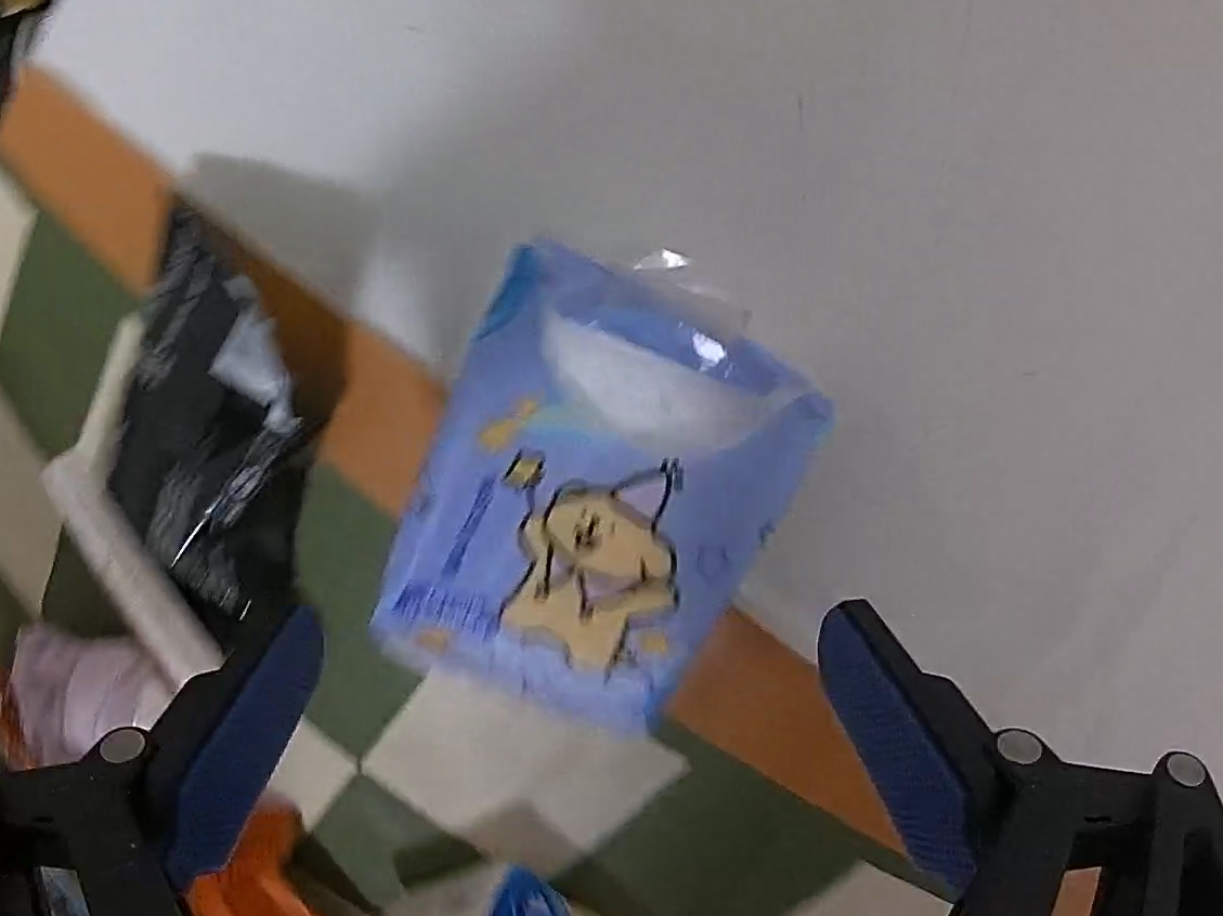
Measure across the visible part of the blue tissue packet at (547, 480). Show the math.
Real span ~ 8.9 cm
Edges: (439, 428), (744, 574)
Span in the image = sqrt((744 - 439)**2 + (574 - 428)**2) = 338 px
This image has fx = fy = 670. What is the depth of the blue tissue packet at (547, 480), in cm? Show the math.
Depth = focal length * real span / span in the image = 670 * 8.9 / 338 = 17.6 cm
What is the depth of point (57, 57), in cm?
22.0
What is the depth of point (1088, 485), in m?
0.181
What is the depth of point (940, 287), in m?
0.182
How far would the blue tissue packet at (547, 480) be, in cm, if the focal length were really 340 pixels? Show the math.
Depth = focal length * real span / span in the image = 340 * 8.9 / 338 = 9.0 cm
